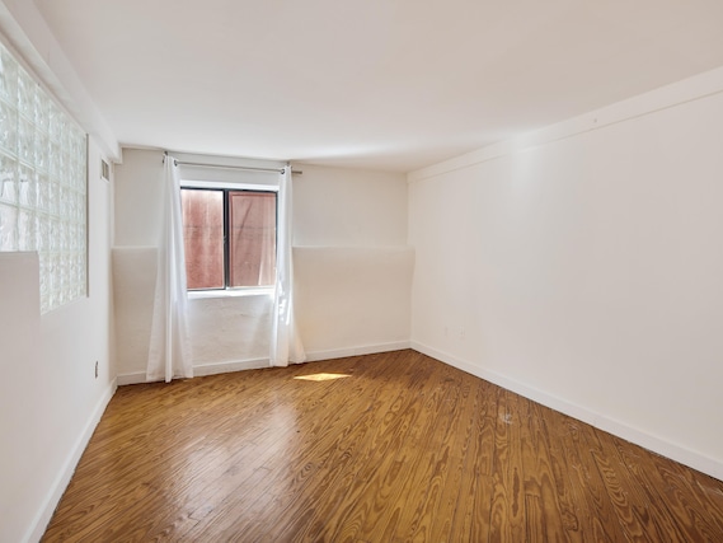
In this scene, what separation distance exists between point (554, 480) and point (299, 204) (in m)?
3.56

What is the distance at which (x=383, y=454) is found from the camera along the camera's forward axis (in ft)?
8.02

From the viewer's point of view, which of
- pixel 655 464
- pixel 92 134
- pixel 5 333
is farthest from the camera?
pixel 92 134

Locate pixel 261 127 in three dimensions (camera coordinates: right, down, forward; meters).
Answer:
(-0.82, -1.17, 3.14)

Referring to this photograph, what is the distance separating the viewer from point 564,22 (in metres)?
1.70

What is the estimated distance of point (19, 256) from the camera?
155 centimetres

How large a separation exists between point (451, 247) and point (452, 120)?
169cm

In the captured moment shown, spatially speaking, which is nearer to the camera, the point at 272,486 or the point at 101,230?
the point at 272,486

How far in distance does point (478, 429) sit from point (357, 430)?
0.88m

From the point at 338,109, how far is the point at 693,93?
7.17ft

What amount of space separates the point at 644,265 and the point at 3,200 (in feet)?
11.3

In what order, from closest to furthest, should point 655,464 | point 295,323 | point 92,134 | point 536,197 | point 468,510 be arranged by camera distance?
point 468,510
point 655,464
point 92,134
point 536,197
point 295,323

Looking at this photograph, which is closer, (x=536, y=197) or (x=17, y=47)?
(x=17, y=47)

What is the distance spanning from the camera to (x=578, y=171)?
293 cm

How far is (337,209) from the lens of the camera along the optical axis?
184 inches

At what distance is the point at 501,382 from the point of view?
368cm

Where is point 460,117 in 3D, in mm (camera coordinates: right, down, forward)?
(753, -1166, 2900)

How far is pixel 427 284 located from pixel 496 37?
3252mm

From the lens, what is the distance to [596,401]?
2.83 meters

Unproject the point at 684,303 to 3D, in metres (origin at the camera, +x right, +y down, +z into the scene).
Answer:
(1.99, 0.20, 2.34)

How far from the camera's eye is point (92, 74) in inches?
86.4

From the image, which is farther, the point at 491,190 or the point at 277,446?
the point at 491,190

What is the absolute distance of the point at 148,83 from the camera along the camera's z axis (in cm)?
232
